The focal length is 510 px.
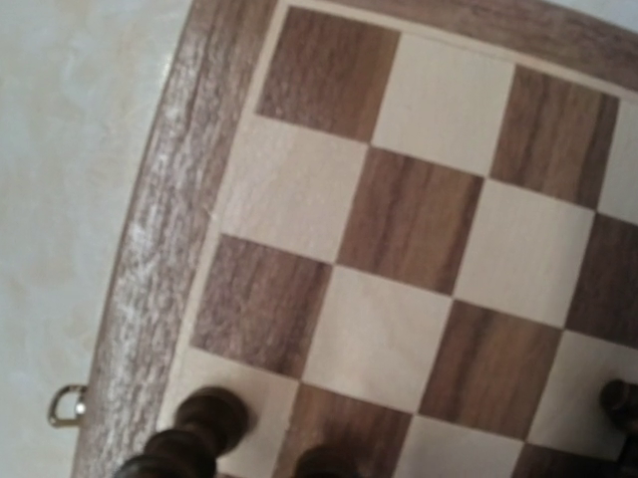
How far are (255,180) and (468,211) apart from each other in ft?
0.173

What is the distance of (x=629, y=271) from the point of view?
0.385 ft

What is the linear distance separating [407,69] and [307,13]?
1.16 inches

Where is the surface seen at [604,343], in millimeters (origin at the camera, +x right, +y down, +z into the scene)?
(74, 27, 118)

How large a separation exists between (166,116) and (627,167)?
0.120 metres

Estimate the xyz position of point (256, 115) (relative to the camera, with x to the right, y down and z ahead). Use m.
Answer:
(-0.014, -0.031, 0.126)

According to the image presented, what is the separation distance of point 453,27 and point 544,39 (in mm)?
24

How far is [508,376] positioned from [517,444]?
1.9 centimetres

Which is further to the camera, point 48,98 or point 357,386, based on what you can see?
point 48,98

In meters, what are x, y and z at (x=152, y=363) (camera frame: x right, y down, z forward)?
(-0.042, 0.033, 0.128)

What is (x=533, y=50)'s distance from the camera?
0.392 feet

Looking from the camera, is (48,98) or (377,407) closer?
(377,407)

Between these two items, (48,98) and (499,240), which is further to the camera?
(48,98)

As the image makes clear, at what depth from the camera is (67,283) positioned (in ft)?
0.508

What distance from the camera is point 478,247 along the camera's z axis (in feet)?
0.397

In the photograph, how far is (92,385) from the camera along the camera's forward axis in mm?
129

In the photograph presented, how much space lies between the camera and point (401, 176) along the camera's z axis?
123 mm

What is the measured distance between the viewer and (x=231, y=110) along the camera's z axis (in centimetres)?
12.6

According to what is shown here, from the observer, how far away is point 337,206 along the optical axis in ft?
0.406

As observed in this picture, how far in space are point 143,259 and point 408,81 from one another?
81 millimetres

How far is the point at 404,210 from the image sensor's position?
0.402ft
